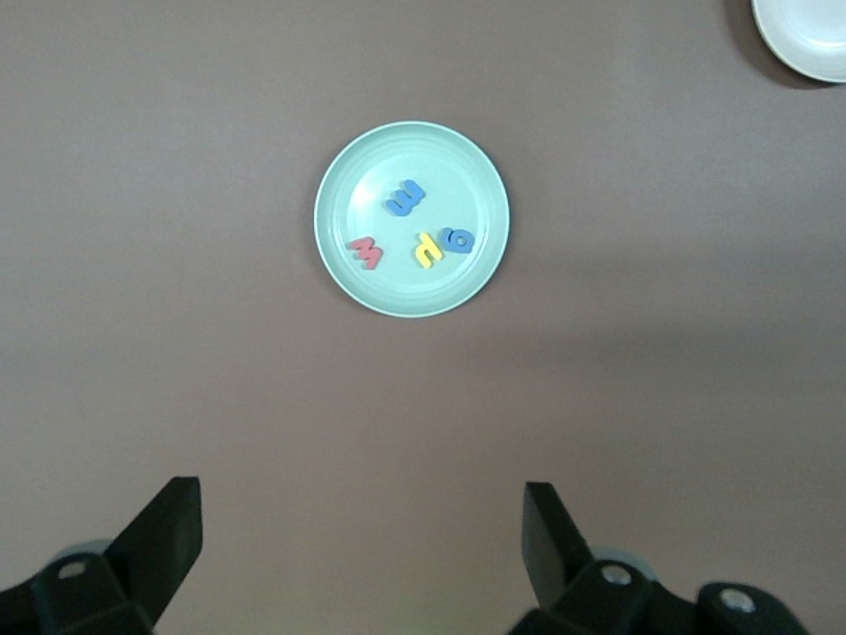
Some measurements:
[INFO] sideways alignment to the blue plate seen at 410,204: 0.023 m right
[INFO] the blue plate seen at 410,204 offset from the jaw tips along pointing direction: 0.423 m
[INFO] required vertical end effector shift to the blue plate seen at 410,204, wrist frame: 0.127 m up
